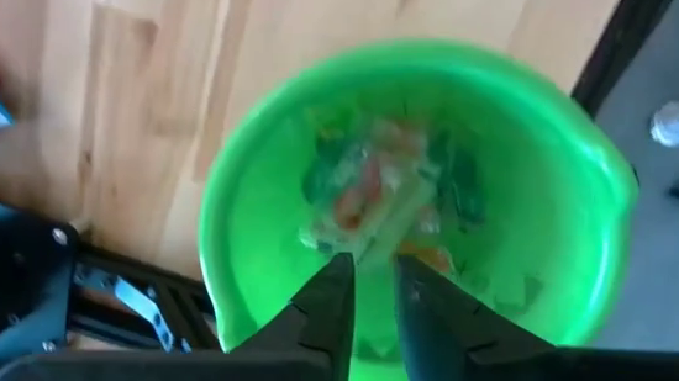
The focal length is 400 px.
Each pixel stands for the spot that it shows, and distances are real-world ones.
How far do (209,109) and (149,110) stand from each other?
4.4 centimetres

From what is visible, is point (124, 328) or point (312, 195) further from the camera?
point (124, 328)

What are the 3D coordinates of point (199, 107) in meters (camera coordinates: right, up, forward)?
(-0.099, 0.058, 0.283)

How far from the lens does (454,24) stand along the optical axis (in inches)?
10.15

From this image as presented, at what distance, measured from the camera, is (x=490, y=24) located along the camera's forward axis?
257mm

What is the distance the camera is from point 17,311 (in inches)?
12.04

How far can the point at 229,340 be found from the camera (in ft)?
0.561

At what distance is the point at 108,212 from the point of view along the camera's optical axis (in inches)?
12.30

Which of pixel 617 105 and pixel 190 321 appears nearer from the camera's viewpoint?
pixel 190 321

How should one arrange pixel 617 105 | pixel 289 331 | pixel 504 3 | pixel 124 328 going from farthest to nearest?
pixel 617 105 → pixel 124 328 → pixel 504 3 → pixel 289 331

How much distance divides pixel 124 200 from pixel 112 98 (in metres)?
0.077

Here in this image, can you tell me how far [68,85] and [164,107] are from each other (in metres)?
0.071

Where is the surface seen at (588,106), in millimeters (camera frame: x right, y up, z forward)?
(167, 56, 268)

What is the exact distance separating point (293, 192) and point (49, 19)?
0.694 ft

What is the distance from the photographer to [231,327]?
6.80 inches

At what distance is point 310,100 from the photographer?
15.7 cm

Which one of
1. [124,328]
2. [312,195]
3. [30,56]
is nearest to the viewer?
[312,195]

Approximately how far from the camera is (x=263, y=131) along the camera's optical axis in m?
0.157

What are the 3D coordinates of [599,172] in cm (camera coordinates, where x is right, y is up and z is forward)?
(9.6, 0.7, 14.6)

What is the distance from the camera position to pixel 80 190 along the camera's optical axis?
308 mm

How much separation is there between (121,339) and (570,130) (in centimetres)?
35.4

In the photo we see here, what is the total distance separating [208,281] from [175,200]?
0.155 meters

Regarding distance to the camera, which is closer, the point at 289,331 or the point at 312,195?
the point at 289,331
